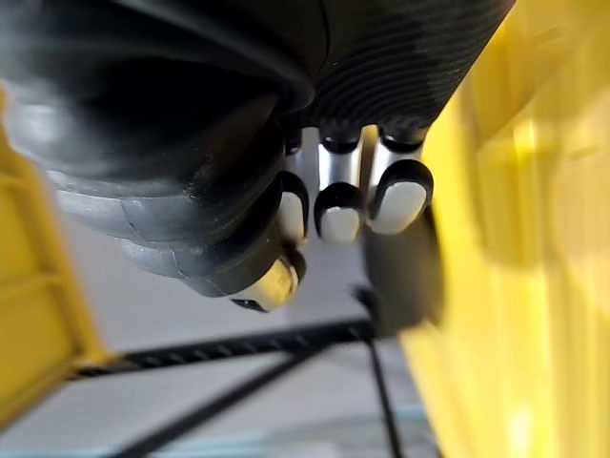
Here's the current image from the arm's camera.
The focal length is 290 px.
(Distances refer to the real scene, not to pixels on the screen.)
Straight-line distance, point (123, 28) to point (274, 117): 4.3 cm.
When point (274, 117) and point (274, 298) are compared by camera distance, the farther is point (274, 298).
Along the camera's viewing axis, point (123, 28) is 3.1 cm out.
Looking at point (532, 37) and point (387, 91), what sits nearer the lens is point (387, 91).
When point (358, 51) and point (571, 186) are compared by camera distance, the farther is point (571, 186).
